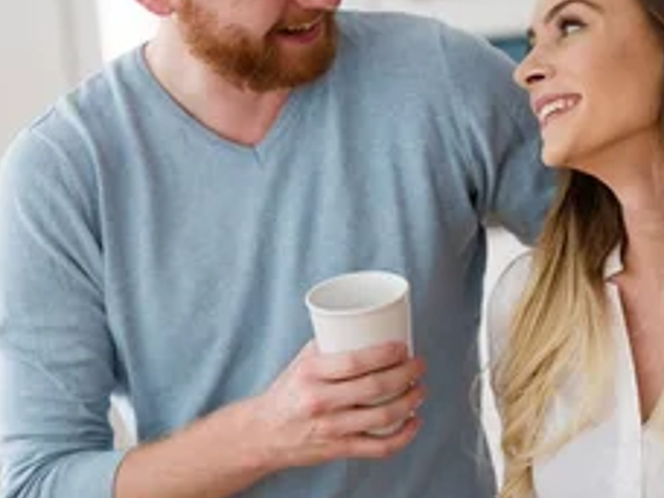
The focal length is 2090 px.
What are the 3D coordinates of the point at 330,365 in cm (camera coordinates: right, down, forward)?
(0, 9, 155)

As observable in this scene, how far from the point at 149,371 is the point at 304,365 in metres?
0.39

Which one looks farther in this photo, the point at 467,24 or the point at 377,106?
the point at 467,24

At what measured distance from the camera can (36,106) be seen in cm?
521

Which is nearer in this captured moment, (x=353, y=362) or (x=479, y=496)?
(x=353, y=362)

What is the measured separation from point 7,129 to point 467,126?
3.39 metres

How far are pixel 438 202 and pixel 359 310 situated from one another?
16.8 inches

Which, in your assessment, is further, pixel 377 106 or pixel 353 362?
pixel 377 106

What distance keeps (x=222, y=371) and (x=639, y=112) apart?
1.65 ft

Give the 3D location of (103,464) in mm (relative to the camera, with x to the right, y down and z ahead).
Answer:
(-196, 185, 1797)

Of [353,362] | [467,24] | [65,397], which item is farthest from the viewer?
[467,24]

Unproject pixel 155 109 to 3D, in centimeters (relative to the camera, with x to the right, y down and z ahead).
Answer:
(-16, -13, 194)

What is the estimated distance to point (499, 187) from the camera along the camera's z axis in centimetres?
197

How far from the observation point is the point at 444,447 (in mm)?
1937

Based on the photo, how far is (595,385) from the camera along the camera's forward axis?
1604 mm

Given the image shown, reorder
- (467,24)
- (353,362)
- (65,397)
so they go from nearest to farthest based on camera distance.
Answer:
1. (353,362)
2. (65,397)
3. (467,24)

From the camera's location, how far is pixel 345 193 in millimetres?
1911

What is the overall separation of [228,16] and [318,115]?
0.13 meters

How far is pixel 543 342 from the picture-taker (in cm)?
167

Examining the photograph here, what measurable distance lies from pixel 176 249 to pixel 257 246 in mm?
74

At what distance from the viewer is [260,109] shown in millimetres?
1941

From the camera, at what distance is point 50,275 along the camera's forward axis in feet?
6.19

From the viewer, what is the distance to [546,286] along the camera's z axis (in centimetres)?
171
